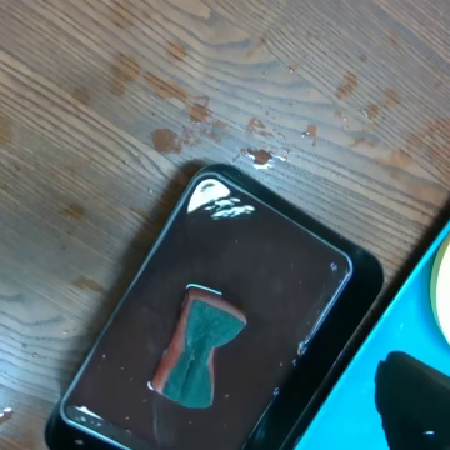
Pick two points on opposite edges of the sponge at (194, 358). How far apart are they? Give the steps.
Physical size ≈ 9.4 cm
Edge pixels: (176, 402), (220, 299)
Size in the image = √((220 - 176)² + (402 - 299)²) = 112 px
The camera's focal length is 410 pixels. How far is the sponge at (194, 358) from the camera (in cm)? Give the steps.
Depth = focal length × physical size / size in the image = 410 × 9.4 / 112 = 34.4 cm
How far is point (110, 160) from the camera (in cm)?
33.6
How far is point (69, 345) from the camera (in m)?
0.352
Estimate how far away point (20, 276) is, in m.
0.339
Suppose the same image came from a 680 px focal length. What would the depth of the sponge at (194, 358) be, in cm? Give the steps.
Depth = focal length × physical size / size in the image = 680 × 9.4 / 112 = 57.1 cm
